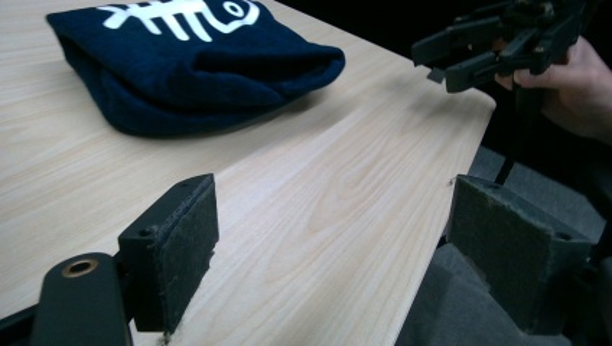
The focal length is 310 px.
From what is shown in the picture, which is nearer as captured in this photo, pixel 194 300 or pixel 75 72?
pixel 194 300

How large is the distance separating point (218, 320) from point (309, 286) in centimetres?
4.9

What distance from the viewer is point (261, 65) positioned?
23.9 centimetres

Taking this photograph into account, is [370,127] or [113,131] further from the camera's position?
[370,127]

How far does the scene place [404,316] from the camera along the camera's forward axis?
0.544 feet

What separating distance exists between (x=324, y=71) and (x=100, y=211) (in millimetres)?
198

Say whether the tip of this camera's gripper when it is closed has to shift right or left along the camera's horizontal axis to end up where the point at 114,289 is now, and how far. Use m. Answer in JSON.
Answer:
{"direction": "left", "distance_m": 0.044}

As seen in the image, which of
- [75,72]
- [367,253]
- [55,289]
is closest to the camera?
[55,289]

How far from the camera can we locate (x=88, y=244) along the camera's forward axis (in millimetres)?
159

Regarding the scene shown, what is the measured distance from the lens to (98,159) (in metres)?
0.200

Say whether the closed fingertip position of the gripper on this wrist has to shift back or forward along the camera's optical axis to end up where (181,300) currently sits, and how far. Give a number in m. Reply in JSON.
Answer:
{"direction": "back", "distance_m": 0.039}

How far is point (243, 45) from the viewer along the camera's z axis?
0.266m

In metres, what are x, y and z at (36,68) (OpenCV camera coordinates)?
(-0.221, -0.086, 0.255)

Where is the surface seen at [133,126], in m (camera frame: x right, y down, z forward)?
(-0.118, -0.032, 0.213)

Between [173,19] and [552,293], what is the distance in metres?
0.300

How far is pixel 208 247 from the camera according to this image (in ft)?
0.293

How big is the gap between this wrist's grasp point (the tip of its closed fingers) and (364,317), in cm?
8.4

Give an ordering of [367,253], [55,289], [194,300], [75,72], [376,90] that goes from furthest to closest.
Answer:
[376,90] → [75,72] → [367,253] → [194,300] → [55,289]

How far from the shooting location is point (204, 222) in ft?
0.282

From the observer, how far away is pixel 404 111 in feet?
1.096

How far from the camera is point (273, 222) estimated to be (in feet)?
0.632

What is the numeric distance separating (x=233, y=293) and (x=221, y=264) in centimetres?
1.7

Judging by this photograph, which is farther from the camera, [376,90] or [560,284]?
[376,90]

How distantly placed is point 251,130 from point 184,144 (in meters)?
0.055

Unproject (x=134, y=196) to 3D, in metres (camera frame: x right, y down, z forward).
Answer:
(-0.102, 0.014, 0.186)

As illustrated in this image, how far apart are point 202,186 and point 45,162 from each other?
16.7 cm

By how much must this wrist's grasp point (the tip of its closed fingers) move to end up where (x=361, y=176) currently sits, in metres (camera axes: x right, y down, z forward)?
(0.033, -0.005, 0.128)
